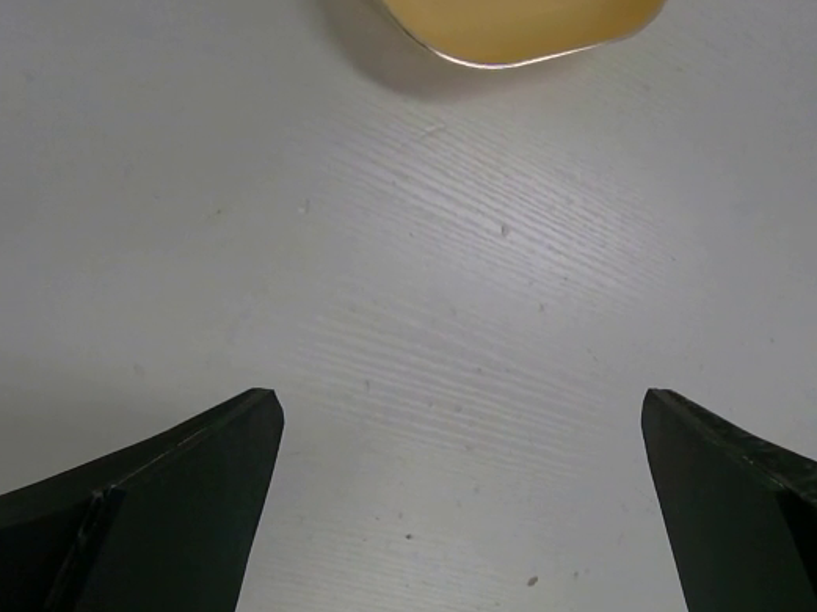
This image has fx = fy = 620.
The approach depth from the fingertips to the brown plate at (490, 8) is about 196 millimeters.
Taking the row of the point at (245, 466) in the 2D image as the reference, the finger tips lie above it.
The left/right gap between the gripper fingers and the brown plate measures 10 millimeters to the right.
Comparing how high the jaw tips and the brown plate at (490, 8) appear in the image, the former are lower.
